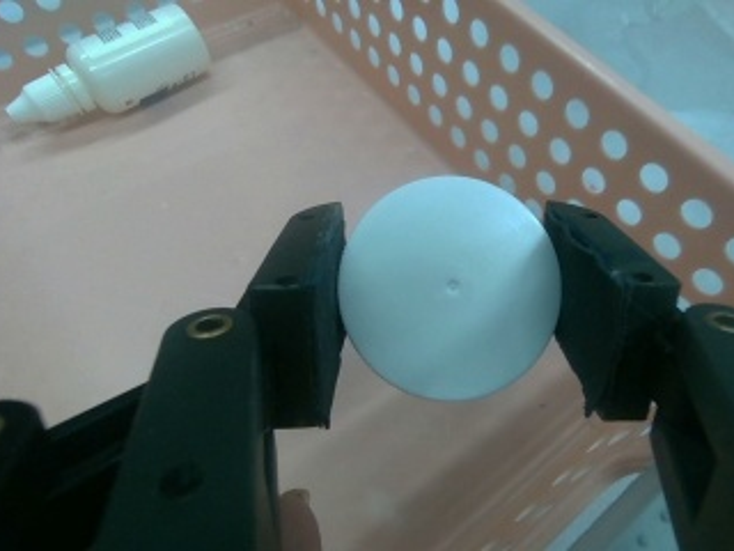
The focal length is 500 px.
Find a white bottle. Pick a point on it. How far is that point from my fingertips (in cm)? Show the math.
Where the fingertips would meet: at (440, 254), depth ≈ 10.8 cm
White bottle: at (136, 60), depth ≈ 21.4 cm
Forward = object depth - fingertip depth = 21.4 - 10.8 = 10.6 cm
Right of the fingertips ≈ -12.6 cm
Down from the fingertips ≈ -8.8 cm
Distance = √(forward² + right² + down²) = √(10.6² + (-12.6)² + (-8.8)²) = 18.7 cm
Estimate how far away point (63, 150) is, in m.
0.218
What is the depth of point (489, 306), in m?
0.081
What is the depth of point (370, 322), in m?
0.083
